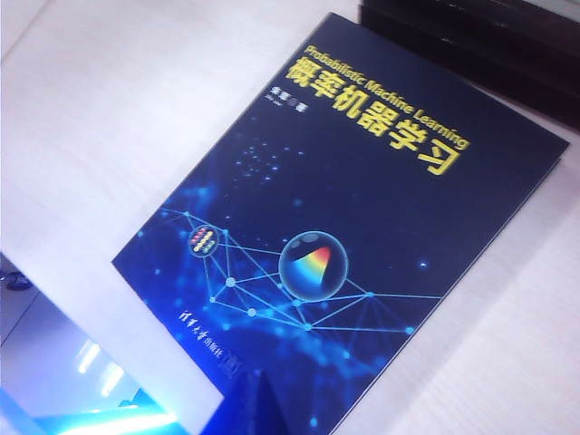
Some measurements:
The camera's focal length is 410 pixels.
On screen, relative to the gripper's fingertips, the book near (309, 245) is higher.
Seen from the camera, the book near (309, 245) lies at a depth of 28.1 centimetres.
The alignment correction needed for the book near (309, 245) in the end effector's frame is 1.5 centimetres to the right and 8.2 centimetres down.
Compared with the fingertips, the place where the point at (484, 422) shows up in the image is lower.
